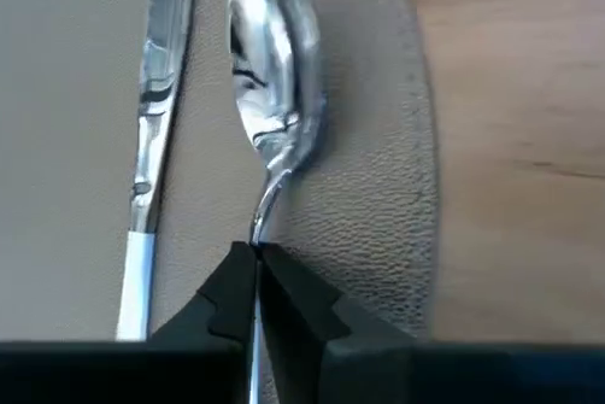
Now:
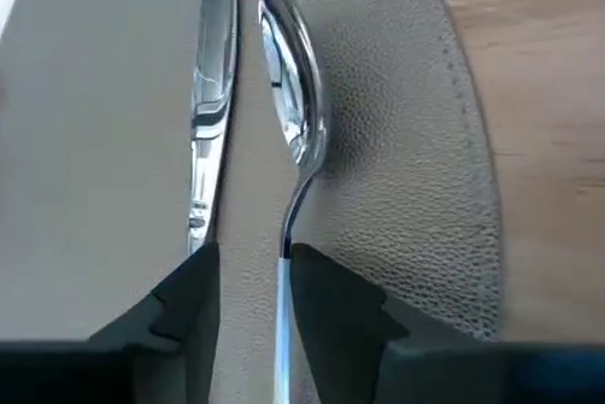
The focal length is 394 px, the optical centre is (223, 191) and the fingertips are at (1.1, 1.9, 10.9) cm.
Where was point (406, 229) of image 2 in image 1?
[356, 228]
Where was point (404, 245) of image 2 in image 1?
[352, 244]
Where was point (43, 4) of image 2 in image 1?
out of view
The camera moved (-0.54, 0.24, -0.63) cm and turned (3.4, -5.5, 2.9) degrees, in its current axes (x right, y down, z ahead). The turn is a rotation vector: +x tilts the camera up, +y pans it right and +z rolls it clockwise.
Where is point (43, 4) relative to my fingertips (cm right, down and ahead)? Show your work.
Same point in image 1: out of view, so can't triangulate
Estimated depth ≈ 25.4 cm
Right of the camera ≈ -11.7 cm
Down from the camera ≈ -12.2 cm
Offset = (right, down, depth) - fingertips = (-11.7, -12.2, 25.4) - (1.1, 1.9, 10.9) = (-12.8, -14.1, 14.5) cm
Would closing now pinch that exact spot? no
